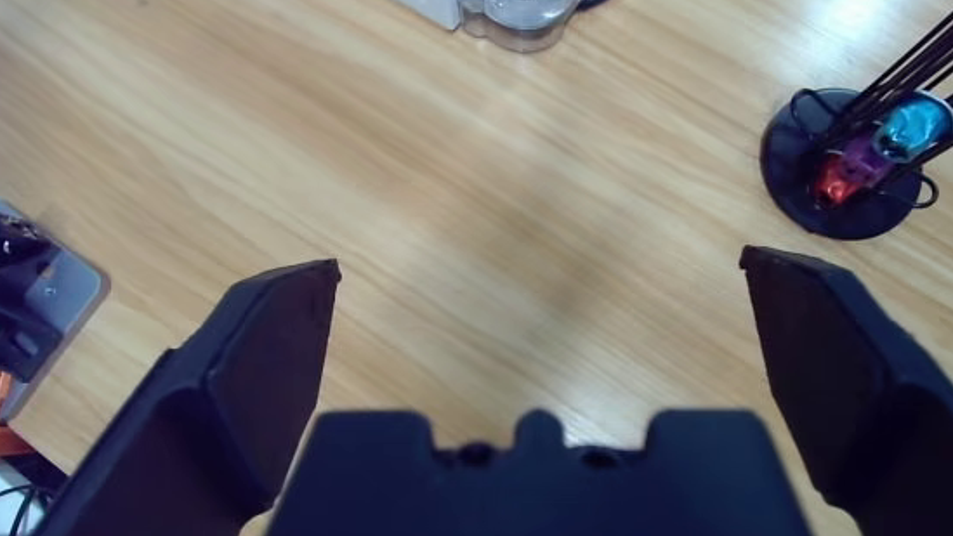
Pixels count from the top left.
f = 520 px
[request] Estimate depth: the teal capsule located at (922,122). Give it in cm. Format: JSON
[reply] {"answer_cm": 25.7}
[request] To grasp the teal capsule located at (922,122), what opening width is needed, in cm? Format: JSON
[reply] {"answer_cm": 2.5}
